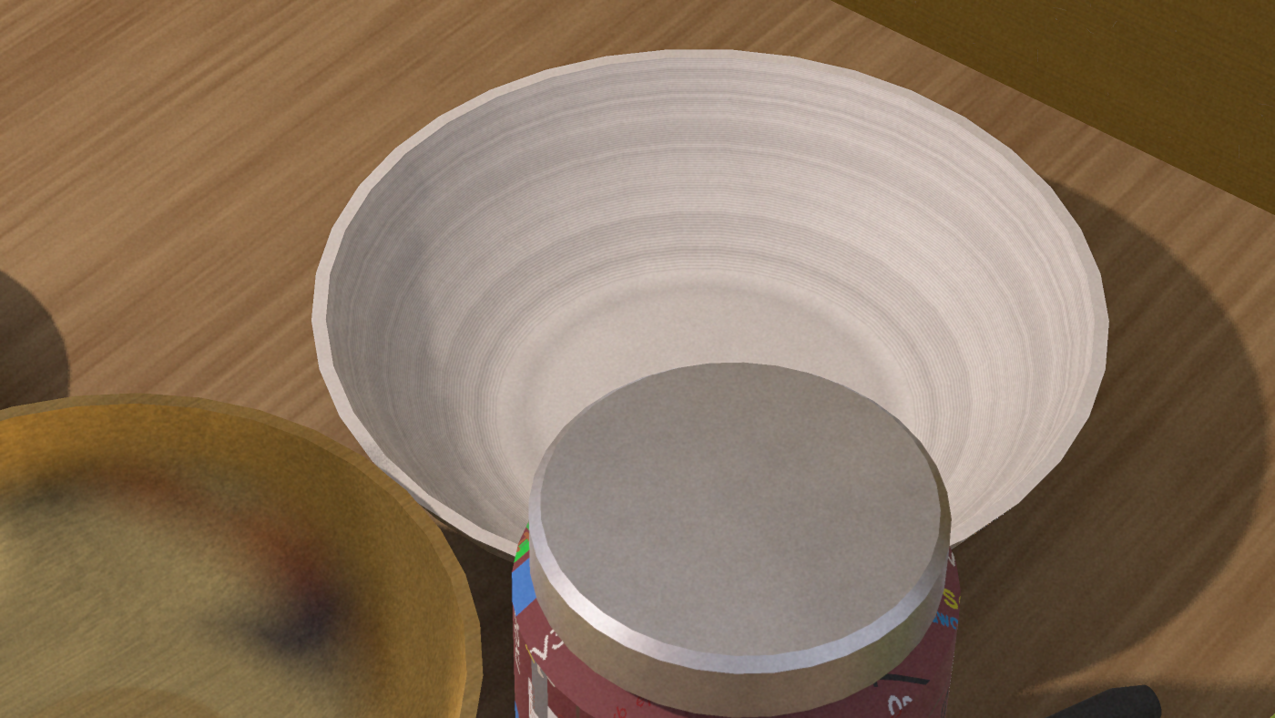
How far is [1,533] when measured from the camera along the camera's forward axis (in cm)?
61.0

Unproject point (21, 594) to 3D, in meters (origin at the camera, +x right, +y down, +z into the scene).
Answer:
(-0.125, 0.048, 0.611)

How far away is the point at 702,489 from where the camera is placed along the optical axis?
19.89 inches

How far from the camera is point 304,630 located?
1.986 feet

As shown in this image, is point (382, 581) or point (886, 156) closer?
point (382, 581)

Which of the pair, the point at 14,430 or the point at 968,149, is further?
the point at 968,149

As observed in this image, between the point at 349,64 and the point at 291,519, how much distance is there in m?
0.181

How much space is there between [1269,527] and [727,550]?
0.632 feet

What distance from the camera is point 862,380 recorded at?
670 millimetres

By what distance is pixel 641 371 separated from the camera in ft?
2.204

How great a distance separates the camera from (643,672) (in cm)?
48.5

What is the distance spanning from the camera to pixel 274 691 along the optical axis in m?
0.603

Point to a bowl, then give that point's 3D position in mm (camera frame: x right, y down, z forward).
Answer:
(701,260), at (15, -23, 696)

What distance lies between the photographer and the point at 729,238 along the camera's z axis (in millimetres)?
697

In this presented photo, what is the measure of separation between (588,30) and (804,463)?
0.278 m

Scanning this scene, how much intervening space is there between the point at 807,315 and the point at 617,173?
0.056 meters

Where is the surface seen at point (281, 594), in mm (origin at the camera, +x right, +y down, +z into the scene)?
(-72, 48, 609)

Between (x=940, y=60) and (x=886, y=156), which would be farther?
(x=940, y=60)
